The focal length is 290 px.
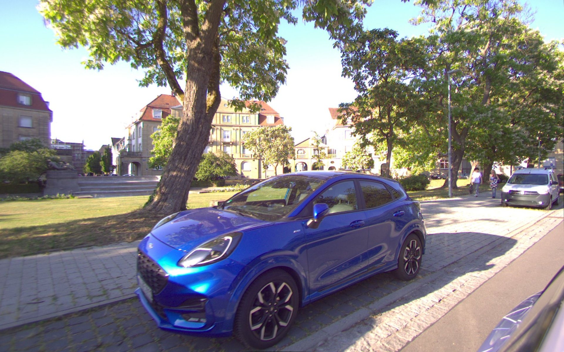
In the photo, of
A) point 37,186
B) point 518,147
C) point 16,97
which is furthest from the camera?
point 16,97

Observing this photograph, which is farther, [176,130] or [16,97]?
[16,97]

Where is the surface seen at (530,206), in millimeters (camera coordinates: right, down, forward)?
(11048, 1432, 12748)

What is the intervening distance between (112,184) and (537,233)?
4434cm

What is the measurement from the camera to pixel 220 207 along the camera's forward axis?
3.79m

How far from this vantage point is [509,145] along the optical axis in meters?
24.3

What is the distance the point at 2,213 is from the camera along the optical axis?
1658cm

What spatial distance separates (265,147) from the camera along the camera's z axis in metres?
60.0

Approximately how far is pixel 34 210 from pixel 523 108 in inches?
1463

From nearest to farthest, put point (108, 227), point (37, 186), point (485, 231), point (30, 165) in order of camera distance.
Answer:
point (108, 227) < point (485, 231) < point (30, 165) < point (37, 186)

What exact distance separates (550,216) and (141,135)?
74636 millimetres

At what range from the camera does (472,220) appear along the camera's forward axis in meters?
9.01

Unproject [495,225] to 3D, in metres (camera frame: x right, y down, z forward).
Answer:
(6.24, 1.46, 8.37)

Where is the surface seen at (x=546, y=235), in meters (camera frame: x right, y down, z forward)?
(6.58, 1.49, 7.15)

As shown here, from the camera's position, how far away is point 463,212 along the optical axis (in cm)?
1063

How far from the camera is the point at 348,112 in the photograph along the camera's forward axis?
19219 millimetres

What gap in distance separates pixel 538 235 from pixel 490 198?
31.9 ft

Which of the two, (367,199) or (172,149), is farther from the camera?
(172,149)

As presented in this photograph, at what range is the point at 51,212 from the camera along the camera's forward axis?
55.3ft

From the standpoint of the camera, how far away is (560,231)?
7.75m

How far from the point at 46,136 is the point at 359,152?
63.8 metres

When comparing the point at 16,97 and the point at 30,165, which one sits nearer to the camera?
the point at 30,165

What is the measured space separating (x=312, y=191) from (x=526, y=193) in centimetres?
1391
